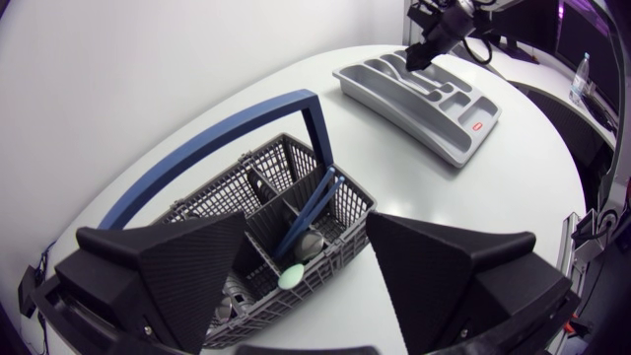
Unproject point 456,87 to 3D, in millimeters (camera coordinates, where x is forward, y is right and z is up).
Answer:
(434, 368, 180)

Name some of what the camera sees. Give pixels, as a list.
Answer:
- flat blue hoop handle (227, 138)

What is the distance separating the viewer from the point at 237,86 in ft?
2.048

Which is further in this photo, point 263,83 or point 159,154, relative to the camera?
point 263,83

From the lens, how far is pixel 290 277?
0.149 meters

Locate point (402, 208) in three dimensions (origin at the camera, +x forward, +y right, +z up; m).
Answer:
(0.310, 0.146, -0.072)

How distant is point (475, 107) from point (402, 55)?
274 mm

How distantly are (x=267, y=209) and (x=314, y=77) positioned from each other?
0.499m

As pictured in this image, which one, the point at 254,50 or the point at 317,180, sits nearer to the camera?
the point at 317,180

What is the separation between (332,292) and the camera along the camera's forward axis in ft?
0.807

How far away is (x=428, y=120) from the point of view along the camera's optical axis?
1.374ft

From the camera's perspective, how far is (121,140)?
0.439m

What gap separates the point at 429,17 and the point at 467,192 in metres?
0.302

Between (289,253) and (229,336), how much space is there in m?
0.137

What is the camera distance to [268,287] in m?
0.253

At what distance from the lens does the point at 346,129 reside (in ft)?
1.454

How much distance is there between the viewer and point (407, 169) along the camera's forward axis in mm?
357

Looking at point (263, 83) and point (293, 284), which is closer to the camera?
point (293, 284)
